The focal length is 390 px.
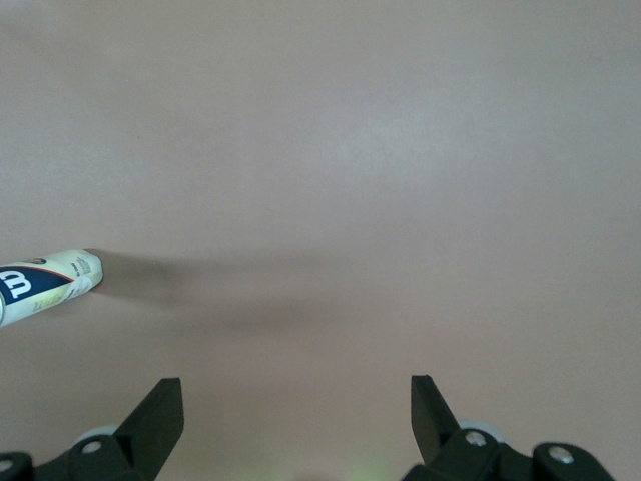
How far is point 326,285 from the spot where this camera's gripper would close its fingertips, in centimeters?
47.7

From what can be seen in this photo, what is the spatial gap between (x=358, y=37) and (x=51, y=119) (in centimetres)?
50.6

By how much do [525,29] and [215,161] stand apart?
51.6 cm

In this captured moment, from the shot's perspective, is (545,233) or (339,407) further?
(339,407)

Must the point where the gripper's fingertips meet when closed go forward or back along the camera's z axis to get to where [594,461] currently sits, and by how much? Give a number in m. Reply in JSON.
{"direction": "back", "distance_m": 0.070}

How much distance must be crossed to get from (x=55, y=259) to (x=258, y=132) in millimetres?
355

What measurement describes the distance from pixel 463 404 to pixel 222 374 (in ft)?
1.36

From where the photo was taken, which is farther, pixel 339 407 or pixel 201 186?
pixel 339 407

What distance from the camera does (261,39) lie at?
1.949 ft

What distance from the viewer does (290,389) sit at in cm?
66.6

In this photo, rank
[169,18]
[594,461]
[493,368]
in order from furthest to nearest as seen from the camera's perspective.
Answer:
[493,368] > [169,18] > [594,461]

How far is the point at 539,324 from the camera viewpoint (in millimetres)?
637

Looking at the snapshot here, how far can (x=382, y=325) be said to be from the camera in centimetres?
64.7

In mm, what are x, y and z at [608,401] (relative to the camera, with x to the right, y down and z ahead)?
(484, 270, 650)

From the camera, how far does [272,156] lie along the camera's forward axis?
2.023ft

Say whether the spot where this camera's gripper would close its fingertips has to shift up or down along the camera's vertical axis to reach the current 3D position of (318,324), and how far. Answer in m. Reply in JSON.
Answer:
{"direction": "down", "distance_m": 0.078}

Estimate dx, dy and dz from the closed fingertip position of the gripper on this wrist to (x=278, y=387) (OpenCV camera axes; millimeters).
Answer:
(-65, 190, 502)

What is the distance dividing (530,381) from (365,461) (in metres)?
0.32

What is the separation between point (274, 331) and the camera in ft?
2.14

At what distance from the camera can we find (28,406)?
687mm

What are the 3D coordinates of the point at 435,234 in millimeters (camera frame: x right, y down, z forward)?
(181, -11, 624)

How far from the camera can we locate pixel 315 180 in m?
0.62

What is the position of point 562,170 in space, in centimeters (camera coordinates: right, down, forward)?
(37.7, -11.2, 60.5)

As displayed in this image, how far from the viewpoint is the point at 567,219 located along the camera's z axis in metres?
0.61

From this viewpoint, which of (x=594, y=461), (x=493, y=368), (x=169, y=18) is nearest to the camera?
(x=594, y=461)

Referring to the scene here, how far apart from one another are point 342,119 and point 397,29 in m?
0.16

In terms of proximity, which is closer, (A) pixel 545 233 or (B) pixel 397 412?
(A) pixel 545 233
